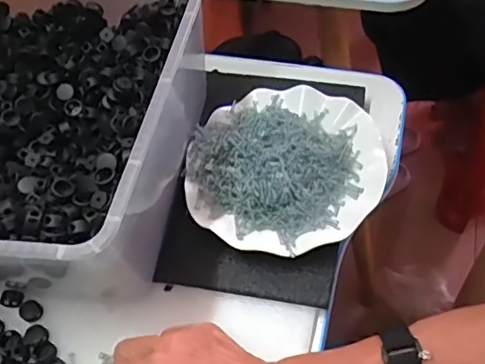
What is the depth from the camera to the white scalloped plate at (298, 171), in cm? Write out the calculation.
Edge pixels: (185, 171), (387, 171)
Real size across the view ≈ 19.0 cm
Apparent size = 387 - 185 = 202 px
Focal length ≈ 550 px
Depth = focal length * real size / apparent size = 550 * 19.0 / 202 = 51.7 cm
